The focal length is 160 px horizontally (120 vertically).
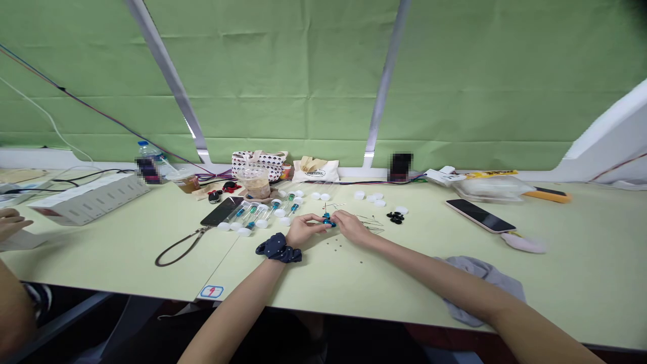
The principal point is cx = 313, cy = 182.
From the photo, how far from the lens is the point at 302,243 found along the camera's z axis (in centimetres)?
38.1

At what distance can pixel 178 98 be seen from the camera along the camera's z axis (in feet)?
2.094

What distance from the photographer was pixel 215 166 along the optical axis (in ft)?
2.540

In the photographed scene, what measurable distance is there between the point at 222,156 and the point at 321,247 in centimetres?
64.7

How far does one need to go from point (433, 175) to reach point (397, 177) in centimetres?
13.0

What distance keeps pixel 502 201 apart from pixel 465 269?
43.7 centimetres

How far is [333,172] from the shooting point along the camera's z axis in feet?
2.271

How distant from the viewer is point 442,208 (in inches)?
20.82

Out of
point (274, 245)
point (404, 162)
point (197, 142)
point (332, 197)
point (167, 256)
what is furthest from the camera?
point (197, 142)

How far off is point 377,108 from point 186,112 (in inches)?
30.49

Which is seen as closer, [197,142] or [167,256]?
[167,256]

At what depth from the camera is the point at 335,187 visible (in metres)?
0.658

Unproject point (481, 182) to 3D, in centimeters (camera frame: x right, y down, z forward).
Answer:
(58.5, -0.1, 56.1)

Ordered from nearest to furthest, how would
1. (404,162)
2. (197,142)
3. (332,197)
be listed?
(332,197), (404,162), (197,142)

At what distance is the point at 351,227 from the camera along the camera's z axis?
1.218 feet

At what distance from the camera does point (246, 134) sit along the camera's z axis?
2.236ft

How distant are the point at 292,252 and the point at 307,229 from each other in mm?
74

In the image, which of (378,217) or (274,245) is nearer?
(274,245)

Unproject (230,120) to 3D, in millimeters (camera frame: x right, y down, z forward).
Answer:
(-335, -331, 644)

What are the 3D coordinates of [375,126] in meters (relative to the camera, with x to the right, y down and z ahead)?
(0.248, -0.300, 0.650)

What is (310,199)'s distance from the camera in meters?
0.584

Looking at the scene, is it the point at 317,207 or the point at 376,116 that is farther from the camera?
the point at 376,116

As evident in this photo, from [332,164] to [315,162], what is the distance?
0.250 ft
